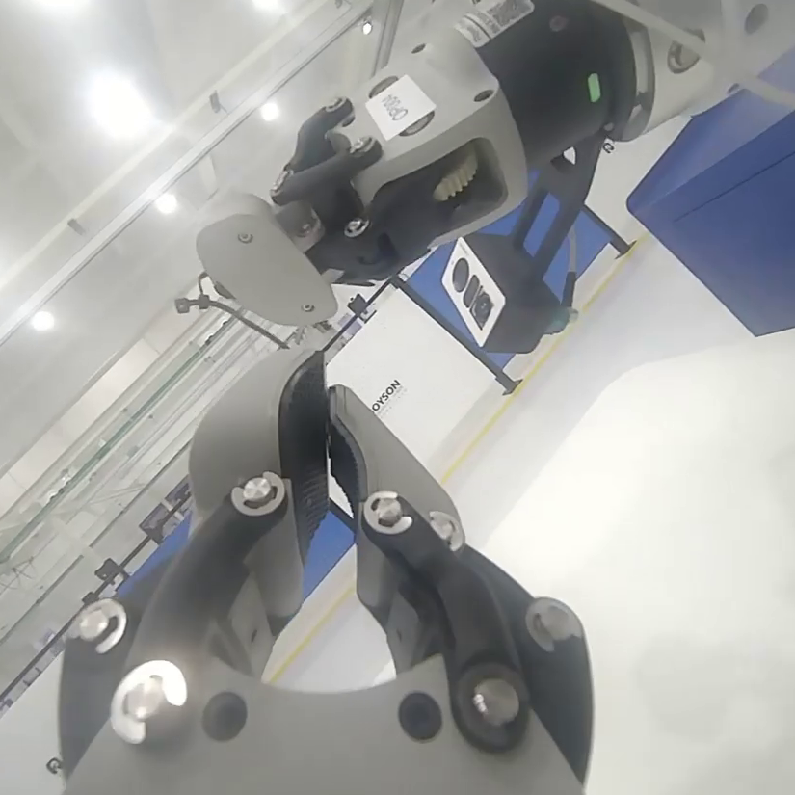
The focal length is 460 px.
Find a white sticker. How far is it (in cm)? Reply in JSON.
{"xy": [403, 105], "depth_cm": 15.1}
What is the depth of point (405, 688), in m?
0.064
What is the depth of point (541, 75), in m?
0.135
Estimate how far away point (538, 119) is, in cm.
14.0
